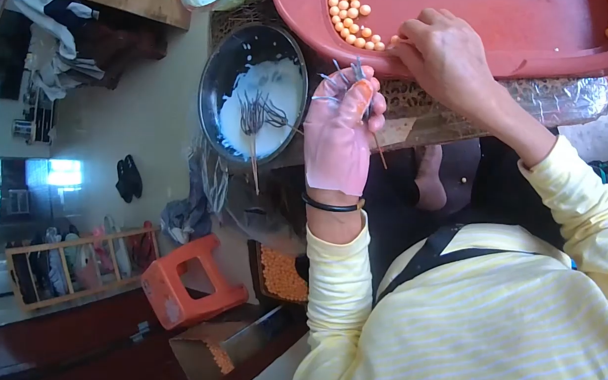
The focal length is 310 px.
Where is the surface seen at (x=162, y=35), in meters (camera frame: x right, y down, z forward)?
(-0.767, -0.736, 1.287)

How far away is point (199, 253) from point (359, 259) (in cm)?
91.1

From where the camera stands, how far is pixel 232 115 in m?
0.476

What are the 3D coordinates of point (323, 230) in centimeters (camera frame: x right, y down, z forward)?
(2.0, 4.2, 31.2)

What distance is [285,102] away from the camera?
1.355 ft

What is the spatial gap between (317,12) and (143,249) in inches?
57.62

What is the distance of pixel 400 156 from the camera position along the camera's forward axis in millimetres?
773

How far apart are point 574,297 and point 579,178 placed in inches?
5.17

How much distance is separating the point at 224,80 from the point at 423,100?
1.043 feet

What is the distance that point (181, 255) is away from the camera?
1048 mm

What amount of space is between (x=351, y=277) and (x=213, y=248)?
94.6 centimetres

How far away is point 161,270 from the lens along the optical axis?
972mm

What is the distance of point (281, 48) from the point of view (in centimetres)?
41.3

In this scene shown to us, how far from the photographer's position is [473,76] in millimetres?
234

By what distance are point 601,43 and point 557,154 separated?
17.5 cm

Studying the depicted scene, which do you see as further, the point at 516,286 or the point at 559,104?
the point at 559,104

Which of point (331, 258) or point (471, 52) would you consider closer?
point (471, 52)

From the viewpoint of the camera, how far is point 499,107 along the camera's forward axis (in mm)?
232

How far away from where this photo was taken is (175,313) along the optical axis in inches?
38.25

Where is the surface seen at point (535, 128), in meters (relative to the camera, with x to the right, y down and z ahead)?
(0.224, -0.057, 0.231)
